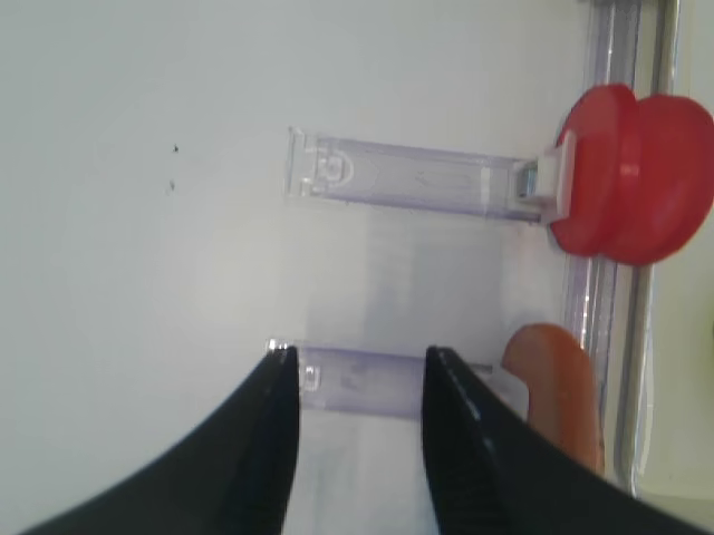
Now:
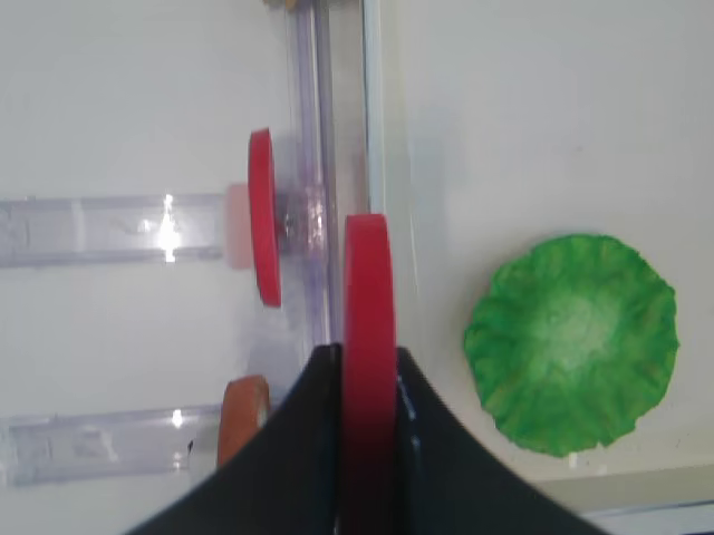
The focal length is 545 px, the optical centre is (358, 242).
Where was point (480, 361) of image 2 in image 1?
out of view
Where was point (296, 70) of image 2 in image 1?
[592, 56]
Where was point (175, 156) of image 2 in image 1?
[474, 119]
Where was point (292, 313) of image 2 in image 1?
[557, 278]
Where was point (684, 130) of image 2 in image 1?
out of view
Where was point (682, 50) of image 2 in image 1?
out of view
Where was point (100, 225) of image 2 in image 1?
[400, 171]
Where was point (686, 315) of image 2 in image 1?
out of view
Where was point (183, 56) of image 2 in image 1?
[495, 34]
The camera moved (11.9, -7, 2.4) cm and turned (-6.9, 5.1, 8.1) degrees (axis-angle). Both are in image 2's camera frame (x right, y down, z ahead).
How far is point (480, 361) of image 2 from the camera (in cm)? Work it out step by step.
Match in image 1: out of view, so can't triangulate
Depth by eye ≈ 28.5 cm
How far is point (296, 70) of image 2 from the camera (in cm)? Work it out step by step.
Match in image 1: (592, 56)
Lens distortion: small
With the camera's turn undone = (592, 56) rotated by (6.9, -5.1, -8.1) degrees = (514, -42)
Parallax in x = 514 - 296 = 218 px
Pixels from centre = 514 - 358 = 156 px
Depth = (focal length × move right - pixels from centre × move ahead) / parallax = (545 × 11.9 - 156 × 2.4) / 218 = (6485.5 - 374.4) / 218 = 6111.1 / 218 = 28.0 cm
